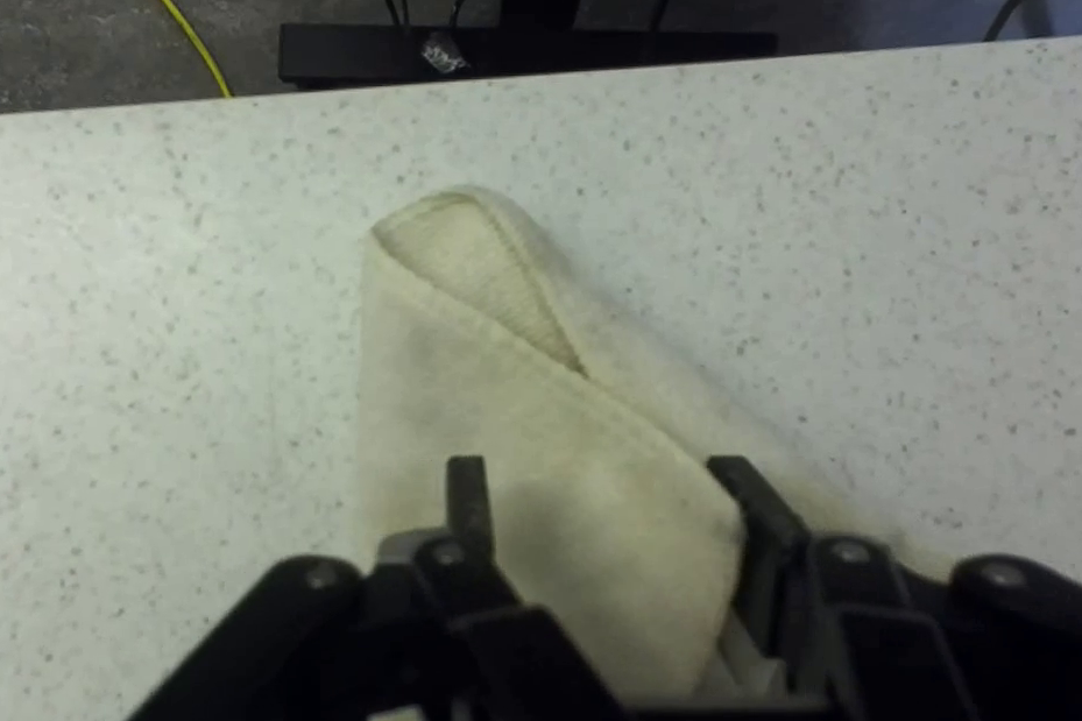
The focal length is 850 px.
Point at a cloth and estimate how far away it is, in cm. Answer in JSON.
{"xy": [517, 374], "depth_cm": 17.6}
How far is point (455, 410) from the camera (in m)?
0.182
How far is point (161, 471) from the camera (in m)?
0.205
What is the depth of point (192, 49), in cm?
106.2
